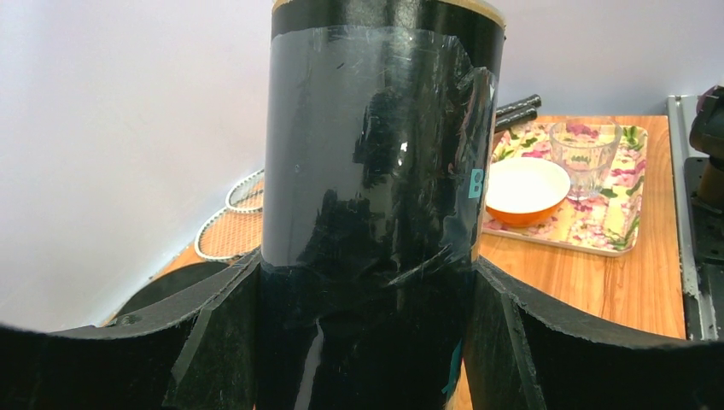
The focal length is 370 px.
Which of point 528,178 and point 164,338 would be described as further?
point 528,178

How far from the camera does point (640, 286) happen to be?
394mm

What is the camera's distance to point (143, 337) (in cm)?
6.0

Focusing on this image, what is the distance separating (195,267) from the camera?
1.888 ft

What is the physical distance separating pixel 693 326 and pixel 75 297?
0.78 metres

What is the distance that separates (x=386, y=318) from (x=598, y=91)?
0.79m

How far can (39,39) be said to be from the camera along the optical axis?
48.0 centimetres

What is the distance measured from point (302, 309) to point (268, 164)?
0.134ft

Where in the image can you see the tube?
[376,172]

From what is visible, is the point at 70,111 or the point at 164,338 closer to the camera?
the point at 164,338

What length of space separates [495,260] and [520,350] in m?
0.41

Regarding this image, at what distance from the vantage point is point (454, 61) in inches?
3.49

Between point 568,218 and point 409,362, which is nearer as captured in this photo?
point 409,362

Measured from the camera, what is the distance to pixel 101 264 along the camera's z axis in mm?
574

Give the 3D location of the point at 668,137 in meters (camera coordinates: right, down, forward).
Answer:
(0.472, -0.113, 0.575)

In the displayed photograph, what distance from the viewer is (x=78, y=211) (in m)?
0.54

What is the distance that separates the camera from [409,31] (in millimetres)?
85

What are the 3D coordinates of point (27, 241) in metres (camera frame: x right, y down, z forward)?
(-0.463, 0.044, 0.495)
